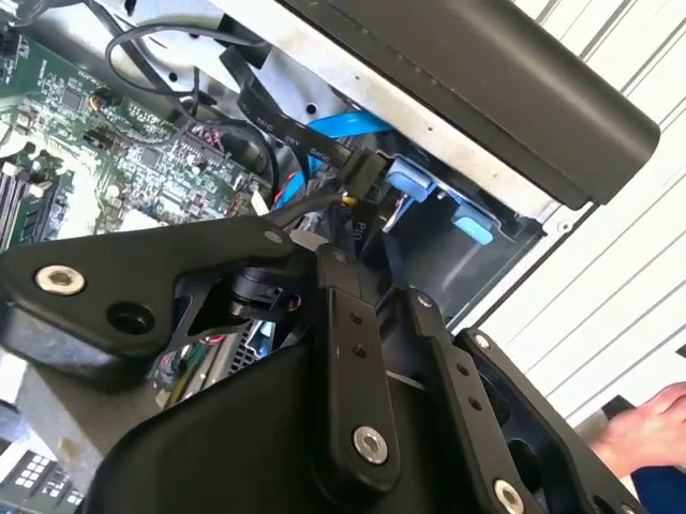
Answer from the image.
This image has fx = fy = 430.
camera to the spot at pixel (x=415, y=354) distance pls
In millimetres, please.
Approximately 105 mm.
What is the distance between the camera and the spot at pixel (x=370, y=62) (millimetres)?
129 mm.
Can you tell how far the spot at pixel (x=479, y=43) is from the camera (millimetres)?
Maybe 124 mm.
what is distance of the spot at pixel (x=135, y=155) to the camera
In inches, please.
11.7 in, roughly.
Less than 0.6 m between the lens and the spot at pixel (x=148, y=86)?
Yes.
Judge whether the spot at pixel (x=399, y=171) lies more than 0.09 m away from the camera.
Yes.
